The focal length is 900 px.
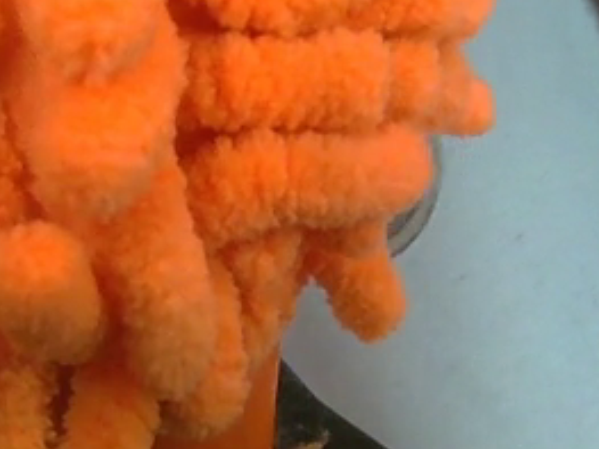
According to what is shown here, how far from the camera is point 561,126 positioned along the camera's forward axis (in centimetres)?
41.4

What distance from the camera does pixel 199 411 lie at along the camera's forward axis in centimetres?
7.4

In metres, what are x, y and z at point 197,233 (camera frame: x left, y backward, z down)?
(0.009, -0.074, 0.001)

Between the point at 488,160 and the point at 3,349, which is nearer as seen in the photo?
the point at 3,349

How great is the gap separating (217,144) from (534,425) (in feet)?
1.08

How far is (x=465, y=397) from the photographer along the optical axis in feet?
1.20

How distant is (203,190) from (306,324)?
0.27 meters

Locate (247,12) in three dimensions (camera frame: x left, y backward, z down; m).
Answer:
(0.004, -0.070, -0.016)

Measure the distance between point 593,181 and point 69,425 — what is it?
0.38 metres

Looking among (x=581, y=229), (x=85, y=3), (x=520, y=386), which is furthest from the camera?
(x=581, y=229)

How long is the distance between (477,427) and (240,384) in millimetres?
304

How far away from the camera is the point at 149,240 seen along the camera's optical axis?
2.60 inches

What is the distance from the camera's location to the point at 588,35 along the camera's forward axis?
432mm

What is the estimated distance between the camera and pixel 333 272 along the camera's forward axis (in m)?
0.09

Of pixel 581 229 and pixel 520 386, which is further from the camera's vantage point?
pixel 581 229

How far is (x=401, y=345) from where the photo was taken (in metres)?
0.36

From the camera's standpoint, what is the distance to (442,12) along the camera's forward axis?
0.08m

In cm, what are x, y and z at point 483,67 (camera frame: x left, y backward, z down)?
(-7.7, -40.2, -6.7)

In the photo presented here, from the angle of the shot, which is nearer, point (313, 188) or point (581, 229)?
point (313, 188)

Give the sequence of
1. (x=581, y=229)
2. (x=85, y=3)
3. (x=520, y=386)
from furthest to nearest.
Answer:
(x=581, y=229)
(x=520, y=386)
(x=85, y=3)

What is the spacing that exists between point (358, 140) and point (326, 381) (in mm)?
268

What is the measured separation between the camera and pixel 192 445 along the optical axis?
0.08 meters
